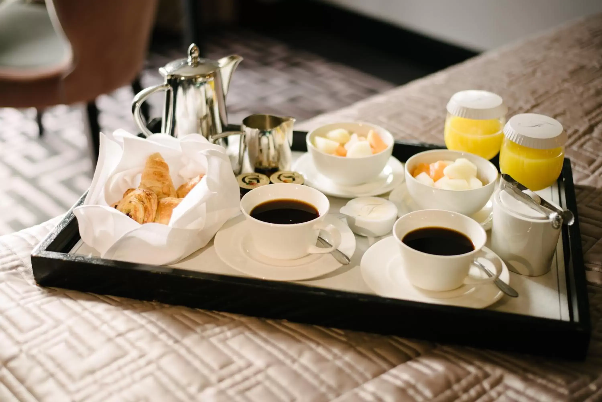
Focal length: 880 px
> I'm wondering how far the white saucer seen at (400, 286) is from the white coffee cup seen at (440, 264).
Straight line: 5.9 cm.
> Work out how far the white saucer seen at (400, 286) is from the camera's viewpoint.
Depth: 92.1 cm.
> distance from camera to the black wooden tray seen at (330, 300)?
Roughly 89.1 cm.
